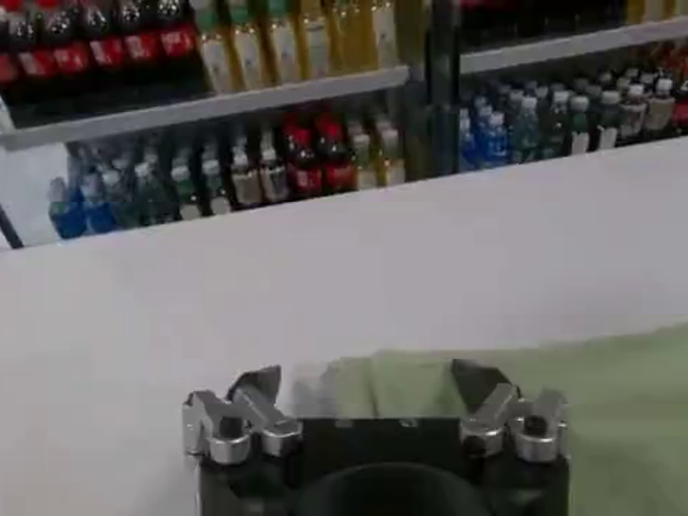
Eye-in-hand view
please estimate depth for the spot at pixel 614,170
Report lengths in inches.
15.3

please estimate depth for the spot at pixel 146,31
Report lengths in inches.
36.5

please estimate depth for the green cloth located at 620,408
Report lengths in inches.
8.1

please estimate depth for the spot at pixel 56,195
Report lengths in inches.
42.1

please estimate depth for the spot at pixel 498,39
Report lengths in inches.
41.4

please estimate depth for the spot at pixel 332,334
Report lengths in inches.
10.4

